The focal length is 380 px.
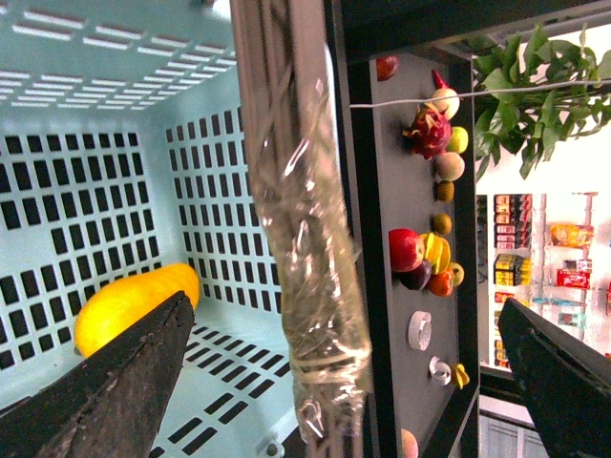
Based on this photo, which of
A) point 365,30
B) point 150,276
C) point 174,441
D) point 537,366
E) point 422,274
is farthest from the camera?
point 422,274

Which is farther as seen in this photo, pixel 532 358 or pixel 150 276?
pixel 150 276

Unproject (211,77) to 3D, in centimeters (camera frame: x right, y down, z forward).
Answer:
(-7.4, -12.4, 30.1)

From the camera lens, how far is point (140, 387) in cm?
7.6

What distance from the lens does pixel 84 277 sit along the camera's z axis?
33.5cm

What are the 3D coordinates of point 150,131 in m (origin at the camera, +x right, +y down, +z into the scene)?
(-0.151, -0.101, 0.371)

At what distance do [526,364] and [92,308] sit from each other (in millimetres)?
314

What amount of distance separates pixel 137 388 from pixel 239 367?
0.861ft

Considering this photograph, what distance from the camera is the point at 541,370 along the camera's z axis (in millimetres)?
84

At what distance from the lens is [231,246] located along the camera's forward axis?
1.205ft

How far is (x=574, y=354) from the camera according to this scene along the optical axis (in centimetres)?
7.7

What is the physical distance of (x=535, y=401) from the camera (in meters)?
0.087

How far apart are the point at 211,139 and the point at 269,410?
9.17 inches

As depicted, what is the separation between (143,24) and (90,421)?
19.5cm

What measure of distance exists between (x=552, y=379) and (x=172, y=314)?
0.282 ft

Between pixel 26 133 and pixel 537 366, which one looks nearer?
pixel 537 366

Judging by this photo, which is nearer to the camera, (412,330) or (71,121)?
(71,121)

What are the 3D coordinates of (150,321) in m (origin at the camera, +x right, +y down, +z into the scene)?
(-0.034, 0.019, 0.084)

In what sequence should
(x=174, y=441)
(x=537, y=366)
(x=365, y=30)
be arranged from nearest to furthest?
(x=537, y=366)
(x=174, y=441)
(x=365, y=30)

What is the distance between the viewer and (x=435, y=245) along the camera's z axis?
1.025 metres

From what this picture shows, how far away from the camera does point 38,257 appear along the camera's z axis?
0.305 m

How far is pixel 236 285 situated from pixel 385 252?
1.412ft

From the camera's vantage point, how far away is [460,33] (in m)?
0.502
